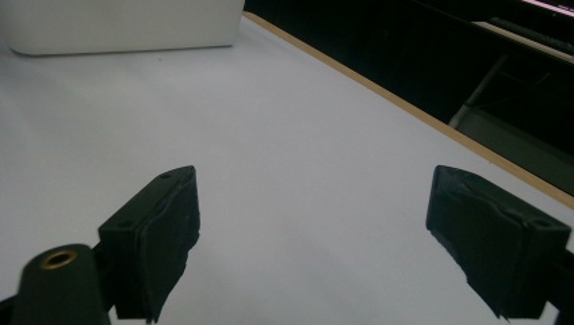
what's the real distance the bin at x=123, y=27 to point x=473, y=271 37.4 cm
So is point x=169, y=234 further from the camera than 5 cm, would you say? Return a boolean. True
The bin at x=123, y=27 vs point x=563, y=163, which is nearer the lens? The bin at x=123, y=27
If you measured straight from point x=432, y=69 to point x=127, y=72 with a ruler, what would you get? 184.6 cm
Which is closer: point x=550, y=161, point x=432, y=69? Point x=550, y=161
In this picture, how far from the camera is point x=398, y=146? 34.9 cm
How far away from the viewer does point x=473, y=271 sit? 7.7 cm
